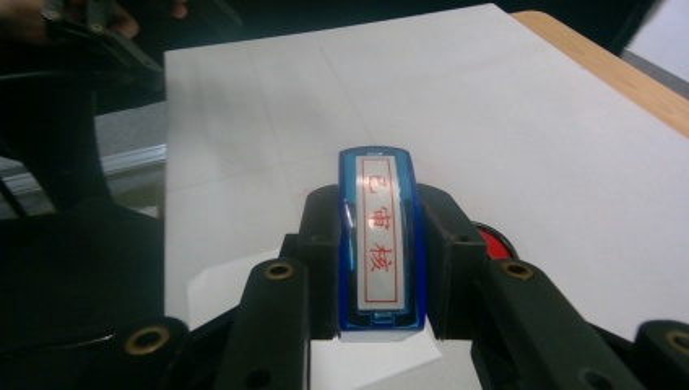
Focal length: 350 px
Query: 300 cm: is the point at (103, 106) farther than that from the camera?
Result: No
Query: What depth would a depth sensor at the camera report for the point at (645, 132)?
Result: Close to 35.9 cm.
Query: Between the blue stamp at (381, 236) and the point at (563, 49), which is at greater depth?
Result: The more distant is the point at (563, 49).
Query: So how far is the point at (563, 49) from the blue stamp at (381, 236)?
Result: Around 54.3 cm, point to point.
